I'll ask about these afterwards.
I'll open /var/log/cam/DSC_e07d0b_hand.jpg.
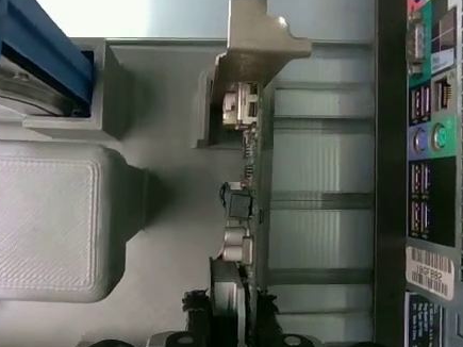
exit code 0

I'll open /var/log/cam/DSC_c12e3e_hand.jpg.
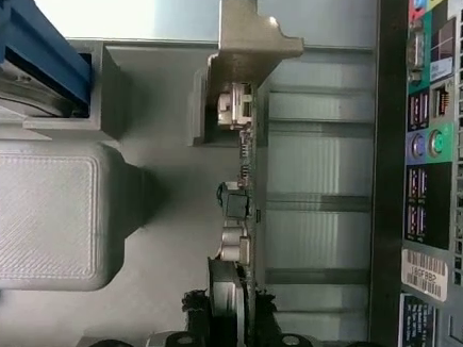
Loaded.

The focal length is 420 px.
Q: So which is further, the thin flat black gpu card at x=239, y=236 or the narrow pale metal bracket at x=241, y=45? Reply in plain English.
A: The thin flat black gpu card is deeper.
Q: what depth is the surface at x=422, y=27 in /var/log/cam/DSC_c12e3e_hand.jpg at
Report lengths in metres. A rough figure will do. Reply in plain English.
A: The surface at x=422, y=27 in /var/log/cam/DSC_c12e3e_hand.jpg sits about 0.20 m away.
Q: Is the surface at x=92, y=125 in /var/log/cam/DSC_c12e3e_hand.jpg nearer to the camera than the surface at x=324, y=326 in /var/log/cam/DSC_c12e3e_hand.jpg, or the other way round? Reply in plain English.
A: The surface at x=92, y=125 in /var/log/cam/DSC_c12e3e_hand.jpg is closer to the camera.
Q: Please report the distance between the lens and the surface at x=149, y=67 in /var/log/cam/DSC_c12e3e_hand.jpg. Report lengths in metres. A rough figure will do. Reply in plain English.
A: Depth: 0.21 m.
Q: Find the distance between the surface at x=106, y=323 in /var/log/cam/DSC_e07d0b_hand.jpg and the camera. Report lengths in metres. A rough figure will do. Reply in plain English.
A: The depth is 0.21 m.
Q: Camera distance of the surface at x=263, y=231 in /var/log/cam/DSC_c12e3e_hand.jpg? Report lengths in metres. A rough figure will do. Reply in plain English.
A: Close to 0.22 m.
